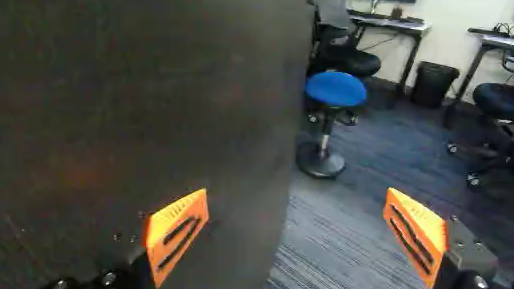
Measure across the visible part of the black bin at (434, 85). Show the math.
Real span ~ 31.4 cm
Opposite edges: (416, 81), (448, 89)
Span in pixels = sqrt((448 - 416)**2 + (89 - 81)**2) = 33 px
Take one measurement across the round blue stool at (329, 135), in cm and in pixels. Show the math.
Real span ~ 59.0 cm
Opposite edges: (324, 177), (338, 72)
Span in pixels = sqrt((338 - 324)**2 + (177 - 72)**2) = 106 px
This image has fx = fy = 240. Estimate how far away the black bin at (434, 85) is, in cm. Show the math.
Depth = focal length * real span / span in pixels = 240 * 31.4 / 33 = 228.4 cm
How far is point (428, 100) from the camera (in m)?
2.45
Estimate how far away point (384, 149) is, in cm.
175.4
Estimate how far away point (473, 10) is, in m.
2.11
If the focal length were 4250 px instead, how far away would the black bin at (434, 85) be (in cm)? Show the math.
Depth = focal length * real span / span in pixels = 4250 * 31.4 / 33 = 4043.9 cm
